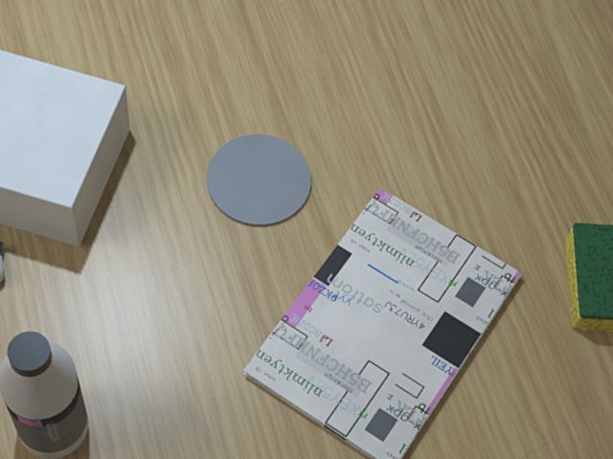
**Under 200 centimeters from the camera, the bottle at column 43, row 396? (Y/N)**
Y

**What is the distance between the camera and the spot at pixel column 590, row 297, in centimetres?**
Roughly 106.6 centimeters from the viewpoint.

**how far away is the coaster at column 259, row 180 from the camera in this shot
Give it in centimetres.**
It's roughly 112.9 centimeters from the lens.

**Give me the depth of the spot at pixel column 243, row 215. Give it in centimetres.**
It's 111.1 centimeters away.

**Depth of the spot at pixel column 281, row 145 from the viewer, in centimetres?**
It's about 114.8 centimeters away.

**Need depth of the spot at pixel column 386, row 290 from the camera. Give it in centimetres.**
Approximately 108.1 centimeters.

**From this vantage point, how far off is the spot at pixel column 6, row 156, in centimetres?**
Depth: 104.3 centimeters.

